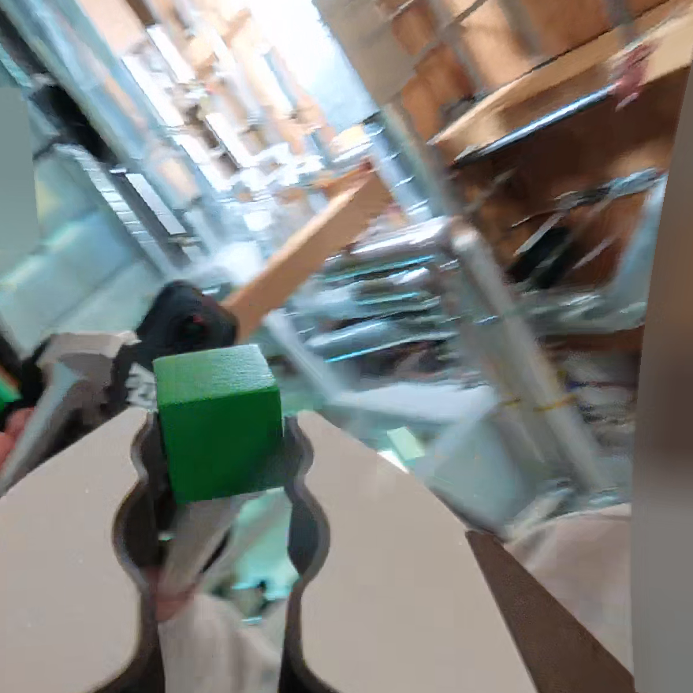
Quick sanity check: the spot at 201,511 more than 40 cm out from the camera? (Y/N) N
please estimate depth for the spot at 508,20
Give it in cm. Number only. 327.5
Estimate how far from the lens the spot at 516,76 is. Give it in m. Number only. 3.428
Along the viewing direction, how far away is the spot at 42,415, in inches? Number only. 6.9
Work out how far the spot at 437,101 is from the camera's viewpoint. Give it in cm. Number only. 369.6
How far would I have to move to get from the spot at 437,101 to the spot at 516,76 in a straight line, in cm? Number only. 41.7
